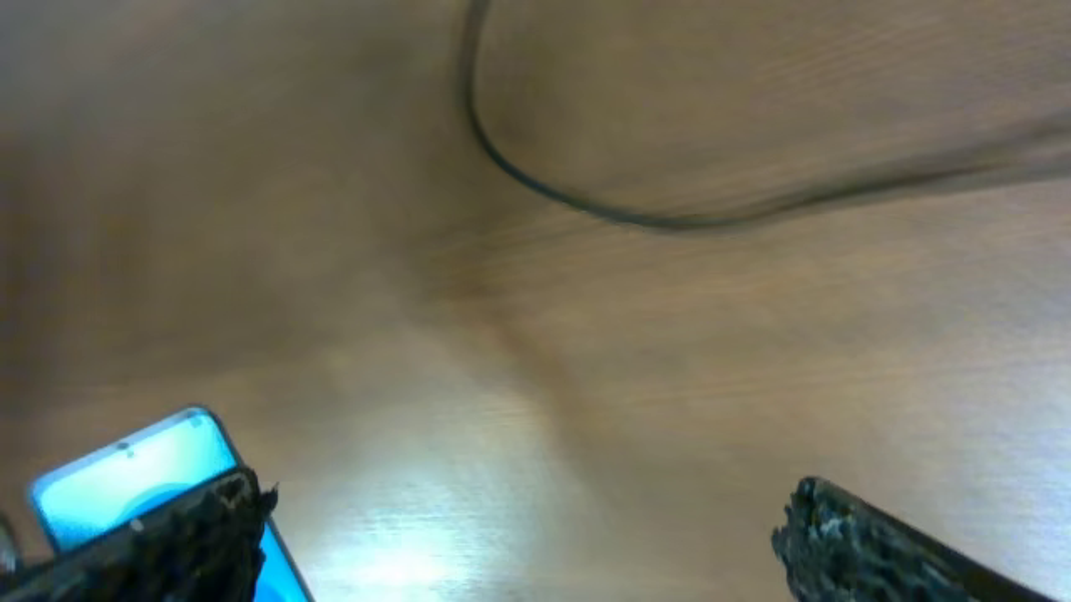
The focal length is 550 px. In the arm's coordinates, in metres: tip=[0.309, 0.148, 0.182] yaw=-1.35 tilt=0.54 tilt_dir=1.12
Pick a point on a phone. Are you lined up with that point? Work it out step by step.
Phone: pixel (102, 490)
Where the gripper would land: (702, 335)
Error right in the image ≈ -0.227 m
Error up in the image ≈ -0.063 m
Image right, in the arm's axes = (cos(yaw), sin(yaw)) = (cos(-1.35), sin(-1.35)) = (0.219, -0.976)
Image up, in the arm's axes = (-sin(yaw), cos(yaw)) = (0.976, 0.219)
Move = error right × image right + error up × image up = -0.227 × (0.219, -0.976) + (-0.063) × (0.976, 0.219) = (-0.111, 0.208) m
Goal = tip + move = (0.309, 0.148) + (-0.111, 0.208) = (0.198, 0.356) m
Distance to move = √((-0.111)² + 0.208²) = 0.236 m
Lined up (within 0.02 m)? 0.236 ≥ 0.02, so no
